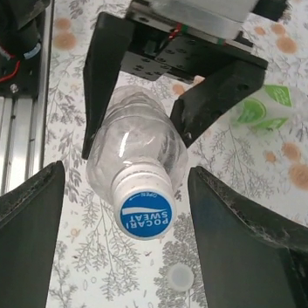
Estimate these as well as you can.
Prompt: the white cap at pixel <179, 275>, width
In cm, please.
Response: About 3.4 centimeters.

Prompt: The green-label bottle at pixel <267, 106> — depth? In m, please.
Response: About 0.493 meters.

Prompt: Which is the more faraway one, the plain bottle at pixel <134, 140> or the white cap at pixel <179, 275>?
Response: The white cap.

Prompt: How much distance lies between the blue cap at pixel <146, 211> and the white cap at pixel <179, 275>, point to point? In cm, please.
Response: About 31.0 centimeters.

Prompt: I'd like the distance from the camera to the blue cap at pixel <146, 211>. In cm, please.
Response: About 15.8 centimeters.

